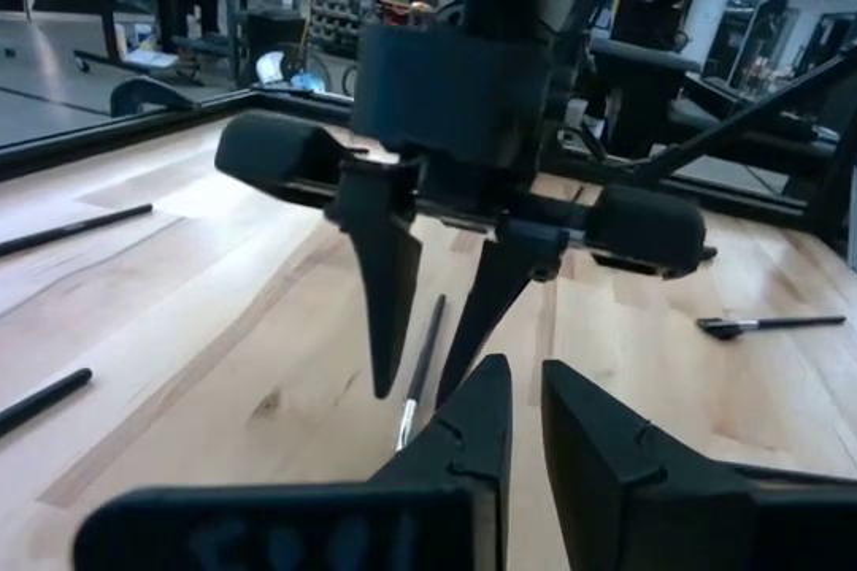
Query: If the image gets a direction arrow showing which way the gripper must move to reach the dark handle at (x=16, y=245), does it point right or left?
A) left
B) right
Result: A
Query: With two side-by-side cameras at this spot, which would have the smaller pixel offset between views: the dark handle at (x=16, y=245) or the thin dark stick at (x=13, y=417)?
A) the dark handle
B) the thin dark stick
Result: A
Query: To push the dark-handled makeup brush at (x=719, y=327) away from the dark handle at (x=16, y=245), should I put my hand on the right or left side of the dark-handled makeup brush at (x=719, y=327), as seen from the camera?
A) left
B) right
Result: A
Query: If a crop box centered on the dark-handled makeup brush at (x=719, y=327) were slid until it was centered on the thin dark stick at (x=13, y=417), would it slide right or left?
A) right
B) left
Result: B
